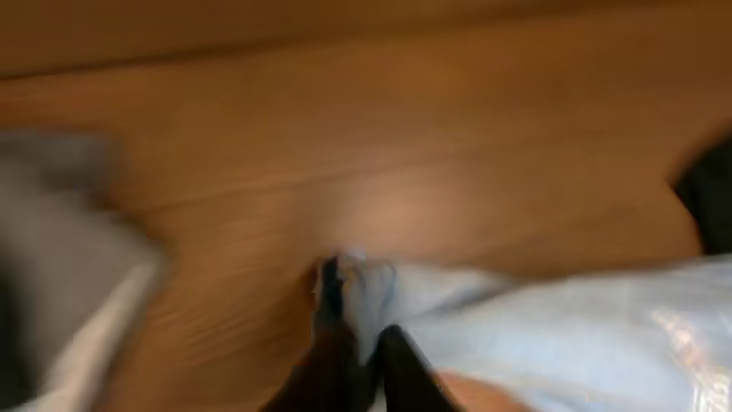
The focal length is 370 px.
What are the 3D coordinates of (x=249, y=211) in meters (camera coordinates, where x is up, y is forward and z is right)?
(-0.005, 0.405, -0.129)

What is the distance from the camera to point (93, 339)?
31.4 cm

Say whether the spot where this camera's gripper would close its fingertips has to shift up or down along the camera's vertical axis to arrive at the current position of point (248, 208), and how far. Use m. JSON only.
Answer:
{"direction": "up", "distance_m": 0.032}

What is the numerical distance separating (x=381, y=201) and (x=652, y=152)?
0.346 m

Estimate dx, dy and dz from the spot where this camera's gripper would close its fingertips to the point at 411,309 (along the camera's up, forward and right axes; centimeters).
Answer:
(-7.1, 28.3, 4.5)

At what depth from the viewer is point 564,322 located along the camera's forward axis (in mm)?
379

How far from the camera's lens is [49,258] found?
0.994ft

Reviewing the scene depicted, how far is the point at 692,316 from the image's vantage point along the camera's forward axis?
15.31 inches

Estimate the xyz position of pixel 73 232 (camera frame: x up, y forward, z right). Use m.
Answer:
(-0.022, 0.308, -0.247)

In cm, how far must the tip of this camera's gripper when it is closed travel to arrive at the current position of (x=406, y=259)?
31.9

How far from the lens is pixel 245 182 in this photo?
410 mm

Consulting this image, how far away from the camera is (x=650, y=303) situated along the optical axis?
0.394 m

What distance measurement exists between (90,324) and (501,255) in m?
0.404

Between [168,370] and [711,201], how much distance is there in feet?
2.117

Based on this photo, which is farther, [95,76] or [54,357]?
[95,76]

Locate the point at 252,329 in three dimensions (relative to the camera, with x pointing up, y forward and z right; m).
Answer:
(-0.127, 0.386, -0.120)

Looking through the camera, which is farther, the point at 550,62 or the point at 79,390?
the point at 550,62

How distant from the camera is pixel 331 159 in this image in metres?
0.422

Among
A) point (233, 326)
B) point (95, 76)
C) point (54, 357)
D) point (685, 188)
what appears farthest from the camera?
point (685, 188)

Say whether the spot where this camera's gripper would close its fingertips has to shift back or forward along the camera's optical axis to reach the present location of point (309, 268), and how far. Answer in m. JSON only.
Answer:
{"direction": "forward", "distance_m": 0.306}

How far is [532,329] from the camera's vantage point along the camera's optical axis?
0.374 metres

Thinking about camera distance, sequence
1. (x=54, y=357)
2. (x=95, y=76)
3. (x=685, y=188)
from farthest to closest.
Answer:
(x=685, y=188), (x=95, y=76), (x=54, y=357)

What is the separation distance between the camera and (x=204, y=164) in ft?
1.343

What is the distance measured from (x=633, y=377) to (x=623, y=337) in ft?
0.132

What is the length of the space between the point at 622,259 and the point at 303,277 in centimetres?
36.9

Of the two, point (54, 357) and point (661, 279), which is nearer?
point (54, 357)

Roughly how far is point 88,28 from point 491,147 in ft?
1.579
